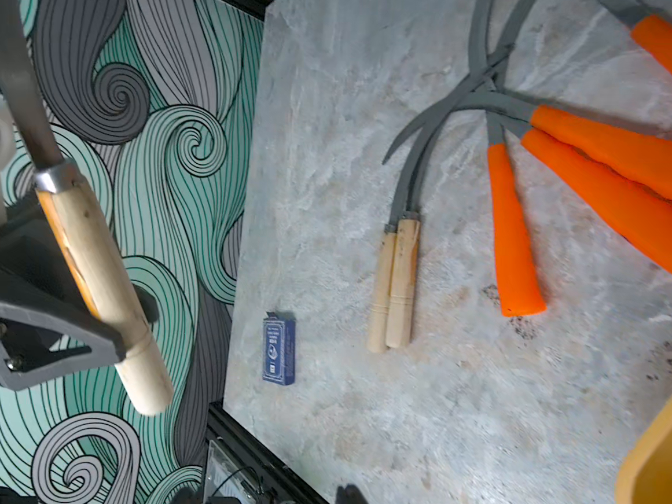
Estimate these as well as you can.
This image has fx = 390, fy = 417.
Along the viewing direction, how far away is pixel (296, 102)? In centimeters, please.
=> about 63 cm
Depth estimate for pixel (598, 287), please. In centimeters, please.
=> about 34 cm
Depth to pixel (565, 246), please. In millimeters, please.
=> about 356 mm
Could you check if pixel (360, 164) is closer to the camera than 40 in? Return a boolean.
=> true
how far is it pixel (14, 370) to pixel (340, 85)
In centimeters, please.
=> about 51 cm
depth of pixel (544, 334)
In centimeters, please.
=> about 36 cm
